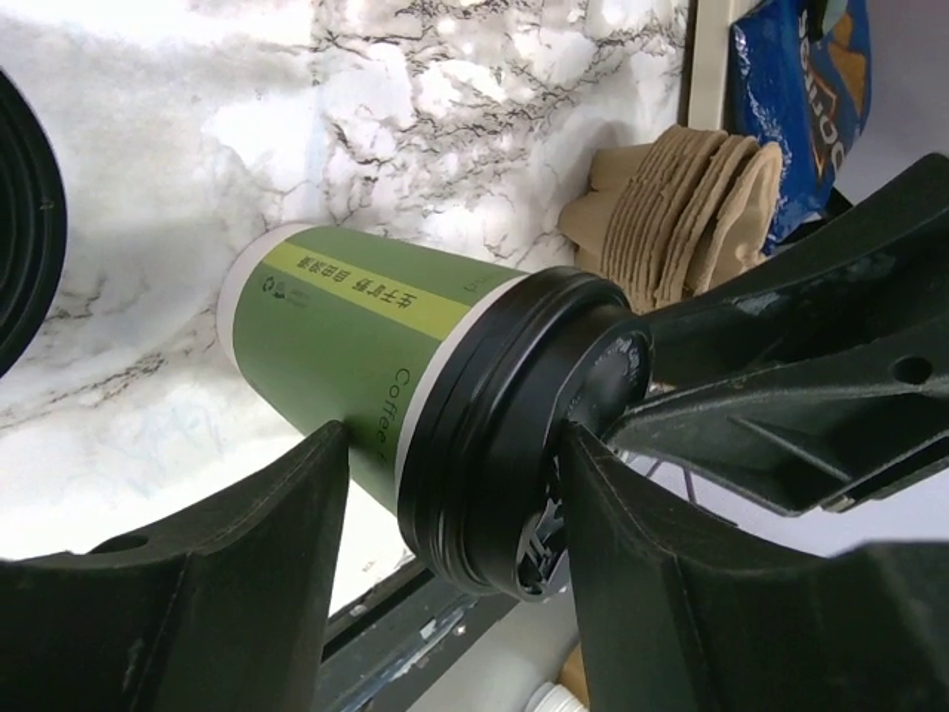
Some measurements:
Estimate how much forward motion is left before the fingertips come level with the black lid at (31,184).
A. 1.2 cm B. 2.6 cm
B.
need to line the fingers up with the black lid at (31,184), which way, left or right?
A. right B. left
B.
